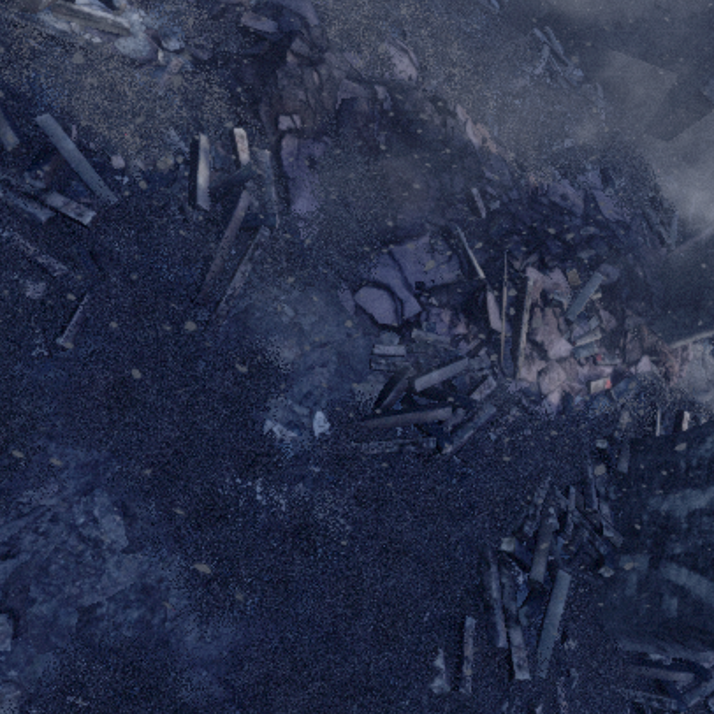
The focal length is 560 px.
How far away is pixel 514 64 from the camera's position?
12101mm

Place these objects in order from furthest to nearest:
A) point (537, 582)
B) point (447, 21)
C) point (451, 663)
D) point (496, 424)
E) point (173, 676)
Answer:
1. point (447, 21)
2. point (496, 424)
3. point (537, 582)
4. point (451, 663)
5. point (173, 676)

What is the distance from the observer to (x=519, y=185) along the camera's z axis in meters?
10.7

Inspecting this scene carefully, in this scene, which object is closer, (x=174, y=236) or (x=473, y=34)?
(x=174, y=236)

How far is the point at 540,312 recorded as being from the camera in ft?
32.4

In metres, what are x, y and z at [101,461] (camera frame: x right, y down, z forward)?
(-2.74, 1.13, 6.38)

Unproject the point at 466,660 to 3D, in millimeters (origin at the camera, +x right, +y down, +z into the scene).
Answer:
(1434, 3894, 7159)

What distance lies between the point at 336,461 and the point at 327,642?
2.17 metres

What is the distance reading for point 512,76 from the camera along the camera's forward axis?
11788 mm

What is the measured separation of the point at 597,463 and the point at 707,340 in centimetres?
554

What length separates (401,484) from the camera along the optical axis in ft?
25.1

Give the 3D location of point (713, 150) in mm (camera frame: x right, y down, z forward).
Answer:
(9502, -5501, 14136)

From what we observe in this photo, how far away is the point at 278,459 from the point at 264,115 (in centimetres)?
486

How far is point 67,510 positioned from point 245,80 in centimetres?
616

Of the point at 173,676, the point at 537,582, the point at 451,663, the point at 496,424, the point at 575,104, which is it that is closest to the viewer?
the point at 173,676

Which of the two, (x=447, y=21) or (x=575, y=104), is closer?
(x=447, y=21)

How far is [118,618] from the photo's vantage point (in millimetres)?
6047

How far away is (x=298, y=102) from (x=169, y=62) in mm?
1824

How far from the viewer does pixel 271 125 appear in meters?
8.16

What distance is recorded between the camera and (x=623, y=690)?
824cm

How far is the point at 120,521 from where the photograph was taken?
6.31 meters

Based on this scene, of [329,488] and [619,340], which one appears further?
[619,340]

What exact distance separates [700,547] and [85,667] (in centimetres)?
765
